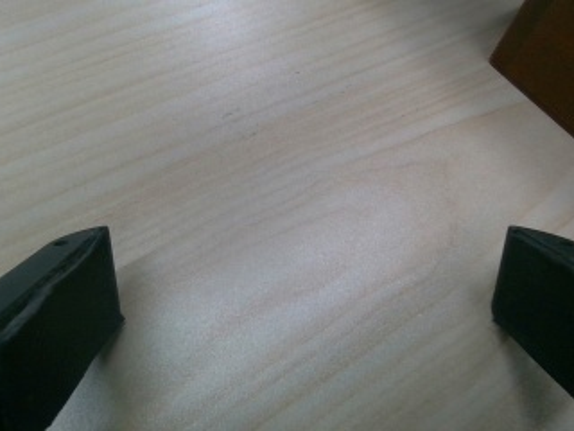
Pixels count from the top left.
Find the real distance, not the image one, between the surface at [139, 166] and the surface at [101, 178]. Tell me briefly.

Around 1.1 centimeters.

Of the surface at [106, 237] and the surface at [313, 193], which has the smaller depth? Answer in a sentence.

The surface at [106, 237] is nearer.

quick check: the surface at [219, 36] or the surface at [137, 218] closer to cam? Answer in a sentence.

I'd say the surface at [137, 218].

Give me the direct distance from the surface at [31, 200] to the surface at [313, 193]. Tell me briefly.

About 8.1 centimeters apart.

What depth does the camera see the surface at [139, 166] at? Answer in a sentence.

It's about 11.5 centimeters away.

